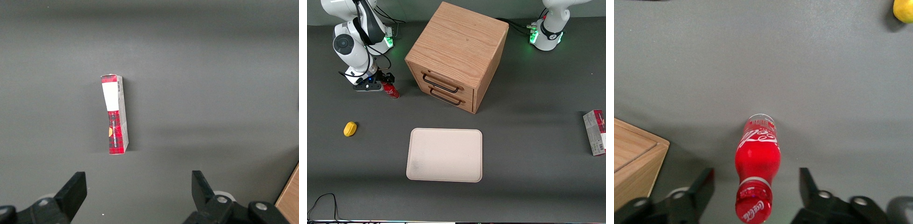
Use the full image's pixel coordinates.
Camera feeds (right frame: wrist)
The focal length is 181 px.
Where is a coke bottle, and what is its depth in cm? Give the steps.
Position in the image: (757, 161)
Opposite edges: (736, 168), (778, 168)
Span in pixels = 778 - 736 = 42 px
Physical span ~ 4.4 cm
Depth = focal length * physical span / span in pixels = 181 * 4.4 / 42 = 19.0 cm
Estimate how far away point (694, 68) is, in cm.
27.7
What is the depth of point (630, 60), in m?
0.272
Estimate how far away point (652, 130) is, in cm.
29.9
